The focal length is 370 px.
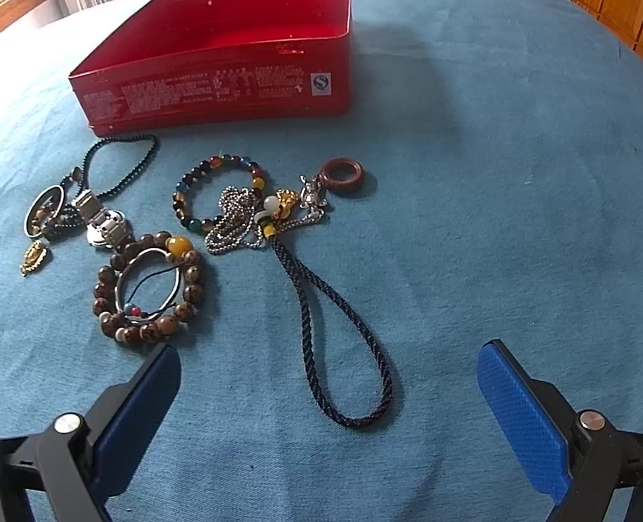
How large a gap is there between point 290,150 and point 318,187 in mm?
44

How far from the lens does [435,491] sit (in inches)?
5.49

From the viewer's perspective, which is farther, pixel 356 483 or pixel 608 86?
pixel 608 86

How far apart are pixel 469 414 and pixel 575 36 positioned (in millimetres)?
601

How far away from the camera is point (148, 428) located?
8.4 cm

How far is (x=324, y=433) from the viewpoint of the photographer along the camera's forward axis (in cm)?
15.8

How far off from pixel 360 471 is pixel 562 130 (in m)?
0.318

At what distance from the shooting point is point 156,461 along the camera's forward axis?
0.491ft

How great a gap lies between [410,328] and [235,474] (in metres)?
0.113

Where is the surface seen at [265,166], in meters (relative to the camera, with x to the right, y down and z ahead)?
(-0.039, -0.066, 0.252)

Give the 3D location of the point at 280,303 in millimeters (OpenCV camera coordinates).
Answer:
(-22, 23, 196)

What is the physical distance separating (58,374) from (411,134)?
0.968 ft

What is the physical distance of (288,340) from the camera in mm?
184

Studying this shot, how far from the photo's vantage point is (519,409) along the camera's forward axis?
0.081m

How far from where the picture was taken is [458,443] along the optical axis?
0.496ft

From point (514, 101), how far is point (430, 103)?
0.295 feet

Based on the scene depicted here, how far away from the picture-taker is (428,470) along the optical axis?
0.146 m

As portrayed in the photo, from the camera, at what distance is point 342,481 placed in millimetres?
146

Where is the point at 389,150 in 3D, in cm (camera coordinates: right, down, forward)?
(4.9, -8.0, 25.6)

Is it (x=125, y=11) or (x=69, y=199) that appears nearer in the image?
(x=69, y=199)

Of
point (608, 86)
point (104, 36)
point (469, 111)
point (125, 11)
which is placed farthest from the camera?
point (125, 11)

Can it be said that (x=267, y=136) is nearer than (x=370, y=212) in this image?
No

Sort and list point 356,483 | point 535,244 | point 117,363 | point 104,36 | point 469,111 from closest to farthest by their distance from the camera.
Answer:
1. point 356,483
2. point 117,363
3. point 535,244
4. point 469,111
5. point 104,36
